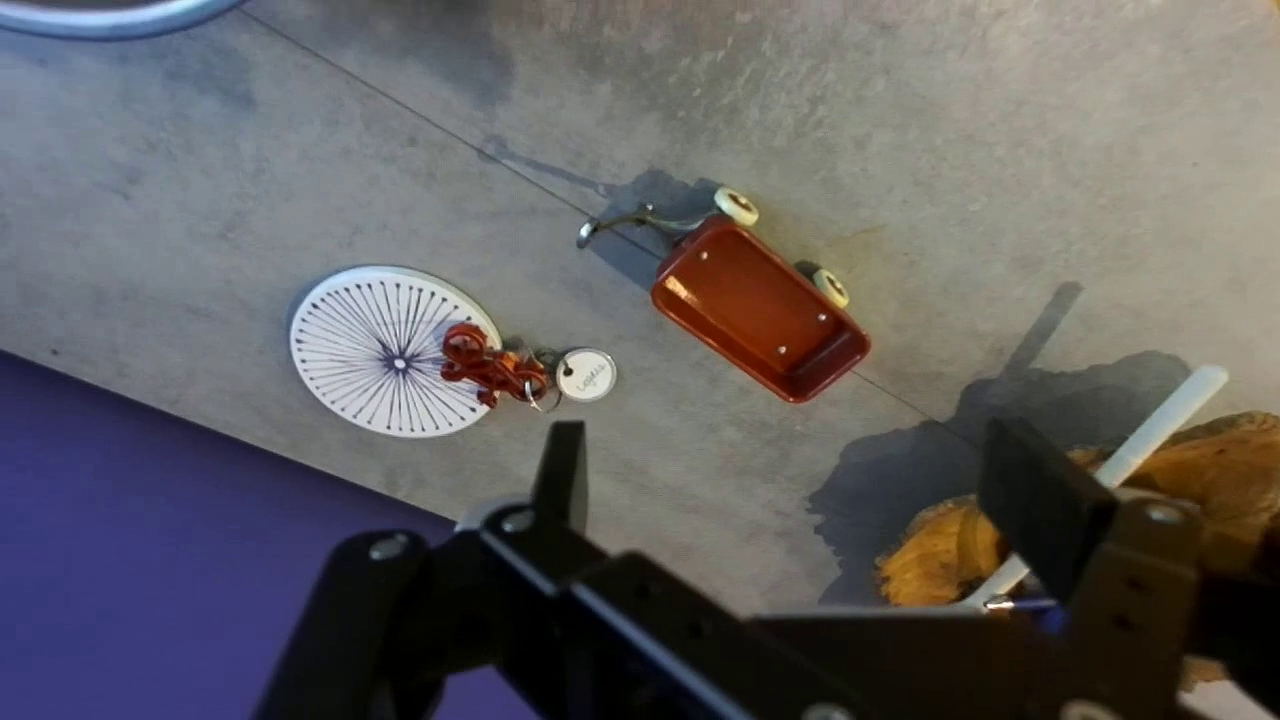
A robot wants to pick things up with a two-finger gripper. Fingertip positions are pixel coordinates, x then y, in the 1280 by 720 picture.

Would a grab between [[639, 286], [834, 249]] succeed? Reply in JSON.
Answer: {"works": true}

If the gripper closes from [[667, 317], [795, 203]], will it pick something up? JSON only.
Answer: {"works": true}

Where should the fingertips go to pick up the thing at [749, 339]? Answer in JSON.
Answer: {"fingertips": [[691, 343], [834, 231]]}

